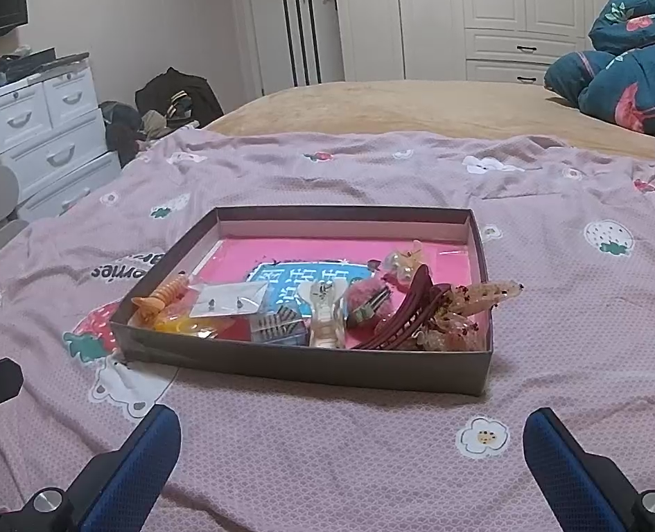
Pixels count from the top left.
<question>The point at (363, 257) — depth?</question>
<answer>44.2 centimetres</answer>
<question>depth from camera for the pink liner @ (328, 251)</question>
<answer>45.9 centimetres</answer>
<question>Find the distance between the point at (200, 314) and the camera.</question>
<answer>33.6 centimetres</answer>
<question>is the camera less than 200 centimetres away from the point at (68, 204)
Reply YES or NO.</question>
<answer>YES</answer>
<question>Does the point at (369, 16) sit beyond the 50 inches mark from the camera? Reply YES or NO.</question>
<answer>YES</answer>
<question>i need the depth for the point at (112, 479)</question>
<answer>7.4 centimetres</answer>
